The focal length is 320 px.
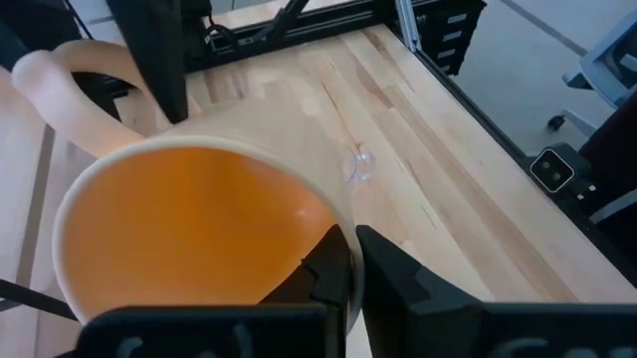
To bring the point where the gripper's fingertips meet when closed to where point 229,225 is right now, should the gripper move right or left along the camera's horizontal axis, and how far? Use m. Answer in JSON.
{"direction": "left", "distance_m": 0.052}

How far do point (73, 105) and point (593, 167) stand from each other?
455mm

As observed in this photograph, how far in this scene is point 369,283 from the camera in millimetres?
82

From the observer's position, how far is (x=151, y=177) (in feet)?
0.375

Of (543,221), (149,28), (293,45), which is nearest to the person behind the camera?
(149,28)

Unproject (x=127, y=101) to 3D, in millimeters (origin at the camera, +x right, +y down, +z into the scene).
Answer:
(-320, -133, 529)

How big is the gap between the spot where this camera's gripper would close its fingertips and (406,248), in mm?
278

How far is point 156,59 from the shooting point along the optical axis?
0.102 meters

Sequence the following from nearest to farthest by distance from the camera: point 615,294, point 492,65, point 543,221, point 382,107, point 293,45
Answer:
point 615,294
point 543,221
point 382,107
point 293,45
point 492,65

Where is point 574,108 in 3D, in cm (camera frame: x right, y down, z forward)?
(128.8, -37.4, 162.0)

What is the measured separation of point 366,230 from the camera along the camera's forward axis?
0.100 m

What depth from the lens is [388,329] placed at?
6.8 centimetres

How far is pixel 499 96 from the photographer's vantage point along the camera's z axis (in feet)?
5.576

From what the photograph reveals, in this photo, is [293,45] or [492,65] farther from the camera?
[492,65]

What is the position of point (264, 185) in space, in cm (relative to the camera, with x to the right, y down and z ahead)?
(-2.7, 0.1, 15.3)

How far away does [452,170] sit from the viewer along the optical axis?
427 mm

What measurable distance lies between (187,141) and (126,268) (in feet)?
0.198

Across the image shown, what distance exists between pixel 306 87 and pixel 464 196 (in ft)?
0.983

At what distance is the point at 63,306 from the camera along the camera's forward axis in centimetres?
23.8

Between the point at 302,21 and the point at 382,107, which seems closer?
the point at 382,107

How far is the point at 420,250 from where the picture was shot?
36.5cm

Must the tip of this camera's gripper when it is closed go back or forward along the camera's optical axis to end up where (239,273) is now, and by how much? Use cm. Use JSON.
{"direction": "forward", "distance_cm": 2.9}

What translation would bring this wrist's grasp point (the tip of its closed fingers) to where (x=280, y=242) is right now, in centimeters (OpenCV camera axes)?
(-2.9, 0.9, 4.0)

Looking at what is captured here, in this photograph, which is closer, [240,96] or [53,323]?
[53,323]

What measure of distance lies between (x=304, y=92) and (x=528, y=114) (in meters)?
1.540

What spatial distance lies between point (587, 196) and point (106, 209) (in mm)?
453
